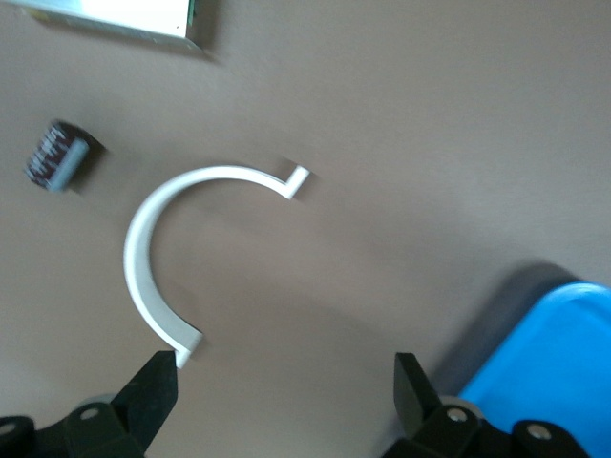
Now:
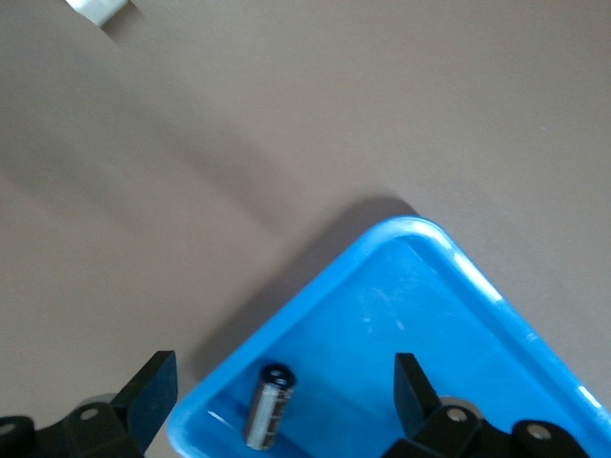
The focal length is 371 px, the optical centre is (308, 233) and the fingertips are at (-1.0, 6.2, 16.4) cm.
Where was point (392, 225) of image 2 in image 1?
[563, 292]
